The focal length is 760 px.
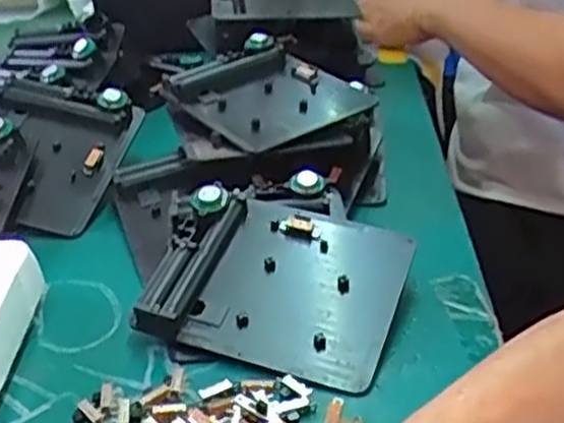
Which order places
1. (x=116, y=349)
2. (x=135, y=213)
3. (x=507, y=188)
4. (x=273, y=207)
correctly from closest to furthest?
(x=116, y=349), (x=273, y=207), (x=135, y=213), (x=507, y=188)

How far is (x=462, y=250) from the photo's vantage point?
0.474 metres

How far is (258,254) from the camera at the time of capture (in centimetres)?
43.9

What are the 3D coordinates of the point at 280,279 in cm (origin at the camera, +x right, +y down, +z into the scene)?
(-0.1, 3.8, 42.5)

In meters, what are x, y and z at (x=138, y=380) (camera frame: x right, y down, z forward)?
(-0.073, 0.086, 0.384)

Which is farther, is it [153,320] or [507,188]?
[507,188]

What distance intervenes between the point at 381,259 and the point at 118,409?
0.168 meters

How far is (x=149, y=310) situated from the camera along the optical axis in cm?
39.9

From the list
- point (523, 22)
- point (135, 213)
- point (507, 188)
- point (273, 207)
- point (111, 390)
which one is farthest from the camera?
point (507, 188)

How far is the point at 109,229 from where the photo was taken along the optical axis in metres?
0.512

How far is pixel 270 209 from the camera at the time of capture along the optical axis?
46.3 centimetres

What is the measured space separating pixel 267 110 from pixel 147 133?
0.117 m

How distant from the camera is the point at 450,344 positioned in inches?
15.93

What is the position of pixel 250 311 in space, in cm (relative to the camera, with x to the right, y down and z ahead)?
(-1.7, 5.4, 40.7)

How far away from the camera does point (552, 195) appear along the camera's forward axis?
785 millimetres

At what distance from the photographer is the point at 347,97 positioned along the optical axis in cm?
57.4

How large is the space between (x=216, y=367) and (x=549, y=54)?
520 mm

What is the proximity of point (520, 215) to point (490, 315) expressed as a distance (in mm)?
415

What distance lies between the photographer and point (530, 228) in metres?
0.805

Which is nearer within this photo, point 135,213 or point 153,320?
point 153,320

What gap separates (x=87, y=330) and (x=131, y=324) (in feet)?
0.094

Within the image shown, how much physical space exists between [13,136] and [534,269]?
56.4cm
